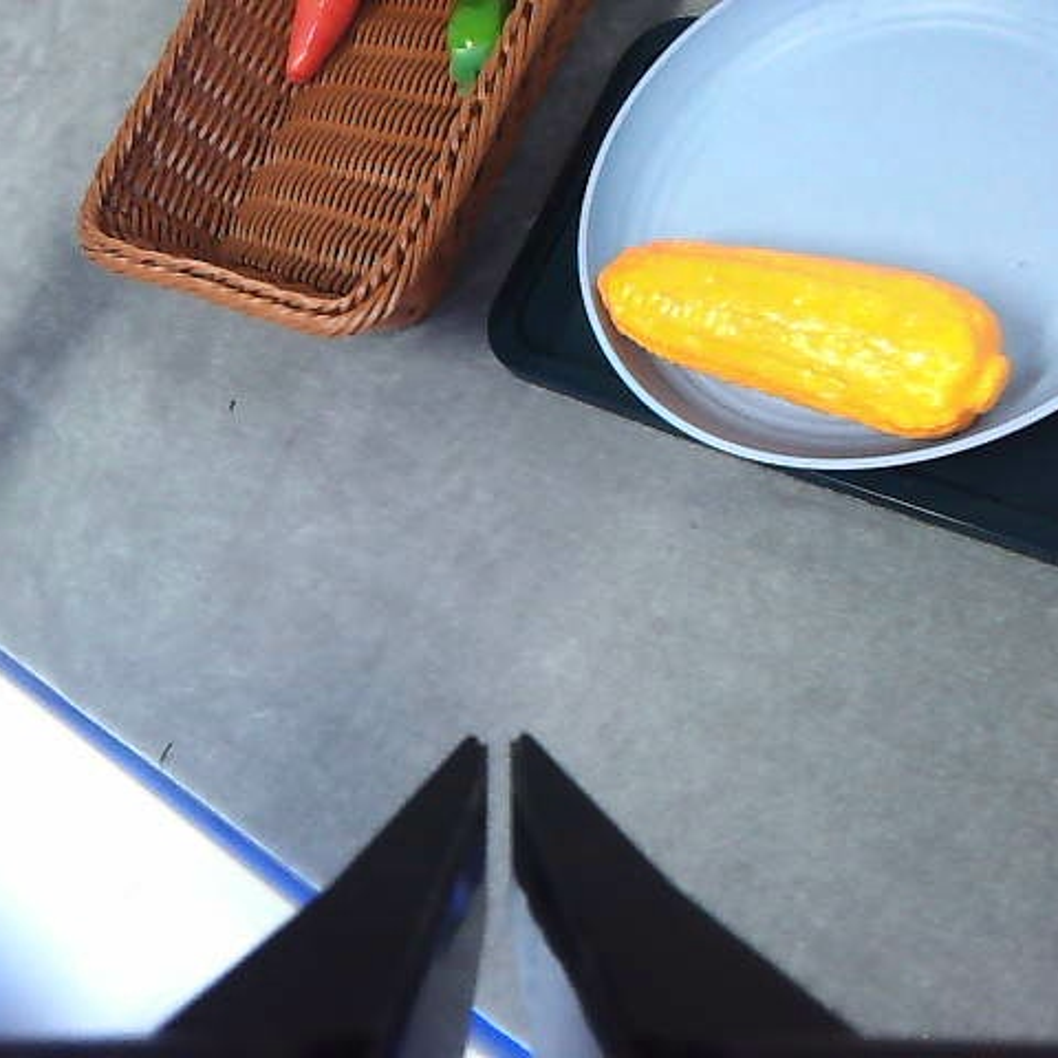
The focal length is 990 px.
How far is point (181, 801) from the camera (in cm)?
40.0
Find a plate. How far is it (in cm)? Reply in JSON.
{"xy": [918, 133], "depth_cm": 34.8}
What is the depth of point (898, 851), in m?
0.286
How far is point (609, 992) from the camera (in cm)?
6.9
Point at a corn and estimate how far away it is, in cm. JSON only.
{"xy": [805, 336], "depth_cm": 30.1}
